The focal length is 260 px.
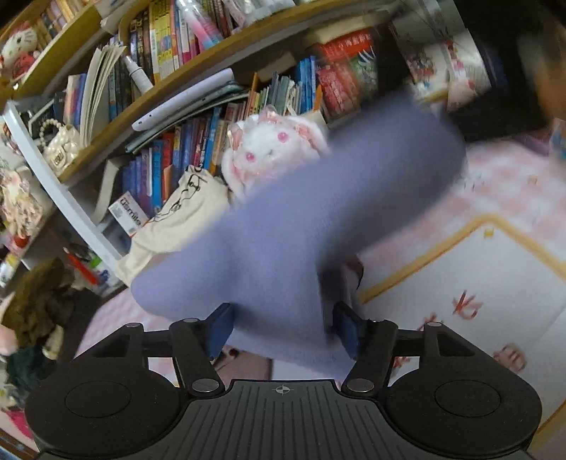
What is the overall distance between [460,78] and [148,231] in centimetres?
77.1

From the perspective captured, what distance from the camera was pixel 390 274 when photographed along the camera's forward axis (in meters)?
0.251

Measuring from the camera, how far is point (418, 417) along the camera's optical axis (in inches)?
1.75

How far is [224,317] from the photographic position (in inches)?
4.86

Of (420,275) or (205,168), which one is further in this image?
(205,168)

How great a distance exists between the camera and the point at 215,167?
1.895ft

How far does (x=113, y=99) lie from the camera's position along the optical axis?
1.476 feet

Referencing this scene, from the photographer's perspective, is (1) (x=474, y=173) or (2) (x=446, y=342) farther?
(1) (x=474, y=173)

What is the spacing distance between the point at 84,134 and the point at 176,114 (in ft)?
0.646

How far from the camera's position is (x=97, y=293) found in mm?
666

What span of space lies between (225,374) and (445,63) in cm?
72.8

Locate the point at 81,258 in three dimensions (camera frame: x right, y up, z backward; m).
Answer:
(-0.713, -0.052, -0.730)

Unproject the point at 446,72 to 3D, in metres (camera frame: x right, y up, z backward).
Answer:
(0.388, 0.410, -0.443)

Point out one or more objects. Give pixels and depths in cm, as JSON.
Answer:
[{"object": "pink checked sheet", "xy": [495, 184], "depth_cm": 25.2}, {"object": "cream tote bag", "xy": [184, 216], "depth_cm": 52.6}, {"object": "wooden bookshelf", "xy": [177, 75], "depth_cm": 39.3}, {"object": "white plush rabbit", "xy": [272, 149], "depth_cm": 41.3}]

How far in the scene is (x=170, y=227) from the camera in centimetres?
52.8

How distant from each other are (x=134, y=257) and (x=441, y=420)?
2.051ft

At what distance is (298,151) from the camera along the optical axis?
42.5 centimetres

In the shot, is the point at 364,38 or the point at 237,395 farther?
the point at 364,38
